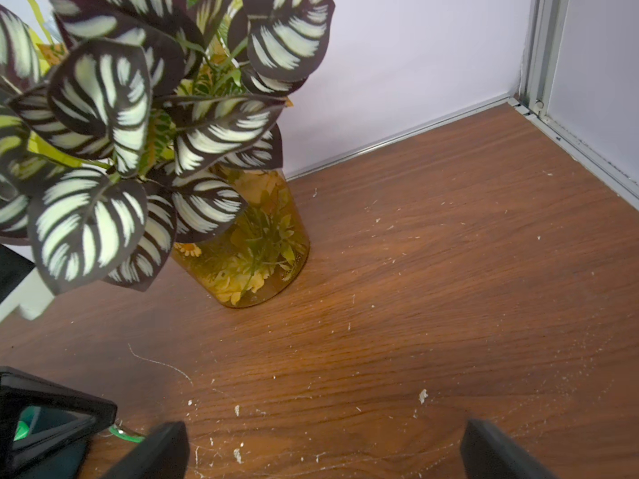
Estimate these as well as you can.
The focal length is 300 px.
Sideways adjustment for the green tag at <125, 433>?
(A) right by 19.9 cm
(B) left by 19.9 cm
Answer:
B
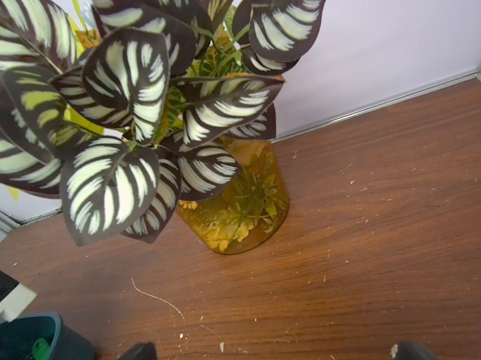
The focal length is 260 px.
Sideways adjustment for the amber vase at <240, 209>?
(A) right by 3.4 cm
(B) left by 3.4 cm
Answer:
B
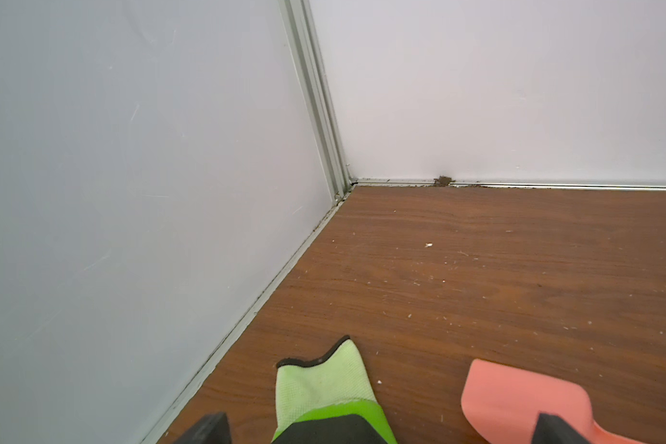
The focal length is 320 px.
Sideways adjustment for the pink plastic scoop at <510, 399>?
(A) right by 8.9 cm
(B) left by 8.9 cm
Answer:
A
